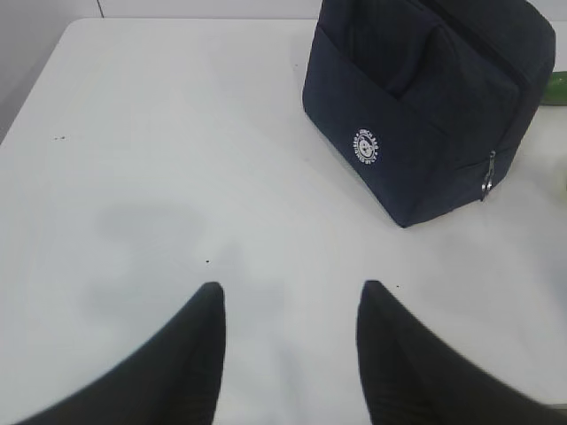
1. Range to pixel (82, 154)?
Approx. 48.4 cm
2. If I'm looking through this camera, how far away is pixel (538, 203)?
Approx. 46.0 cm
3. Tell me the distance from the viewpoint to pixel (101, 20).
Approx. 65.2 cm
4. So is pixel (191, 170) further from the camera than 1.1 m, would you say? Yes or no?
No
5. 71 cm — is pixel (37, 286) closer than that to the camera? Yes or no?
Yes
